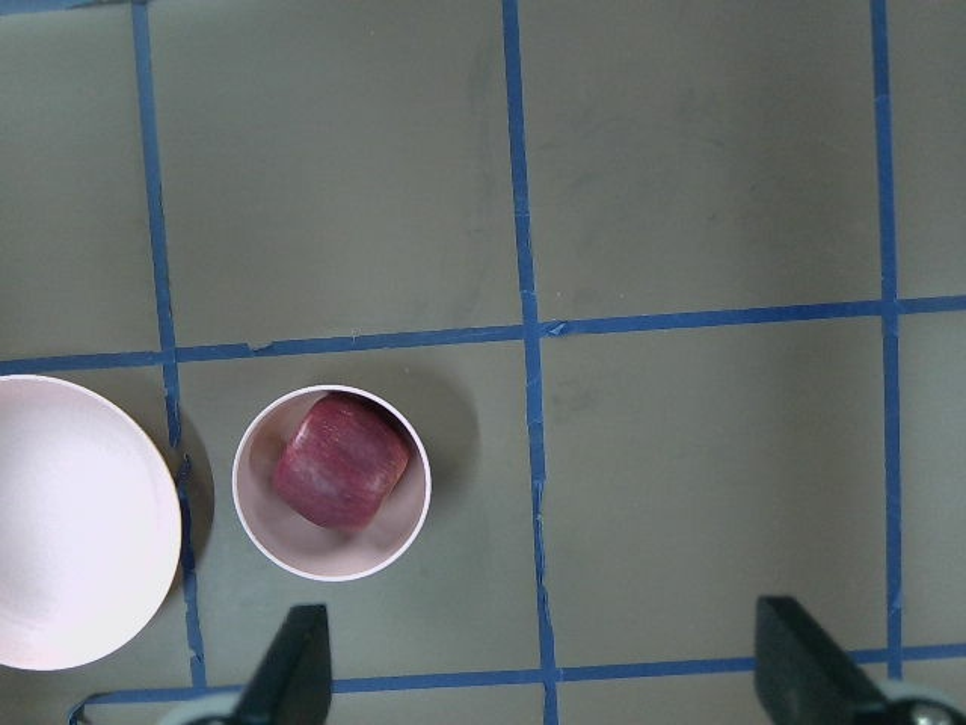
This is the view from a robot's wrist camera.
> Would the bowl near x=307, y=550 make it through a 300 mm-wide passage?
Yes
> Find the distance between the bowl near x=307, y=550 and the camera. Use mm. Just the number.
443
